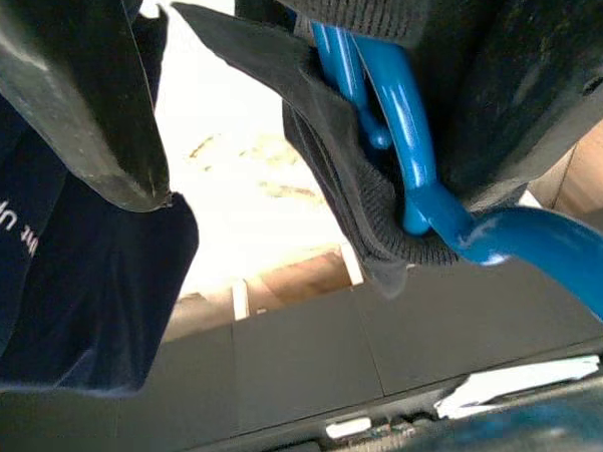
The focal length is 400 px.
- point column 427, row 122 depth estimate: 75 millimetres
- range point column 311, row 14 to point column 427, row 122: 28 millimetres
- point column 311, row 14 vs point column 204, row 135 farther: Point column 204, row 135
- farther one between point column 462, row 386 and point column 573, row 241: Point column 462, row 386
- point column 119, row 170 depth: 73 millimetres
